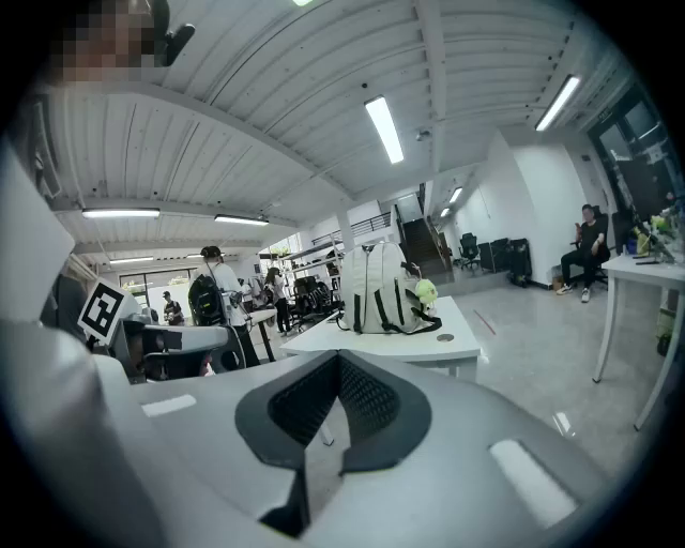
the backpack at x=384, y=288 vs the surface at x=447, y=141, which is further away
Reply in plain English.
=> Farther: the surface at x=447, y=141
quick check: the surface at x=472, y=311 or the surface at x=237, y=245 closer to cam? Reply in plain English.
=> The surface at x=472, y=311 is nearer.
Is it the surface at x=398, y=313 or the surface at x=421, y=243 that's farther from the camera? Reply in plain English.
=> Probably the surface at x=421, y=243.
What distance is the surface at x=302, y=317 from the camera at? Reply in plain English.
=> It's roughly 3.41 m from the lens.
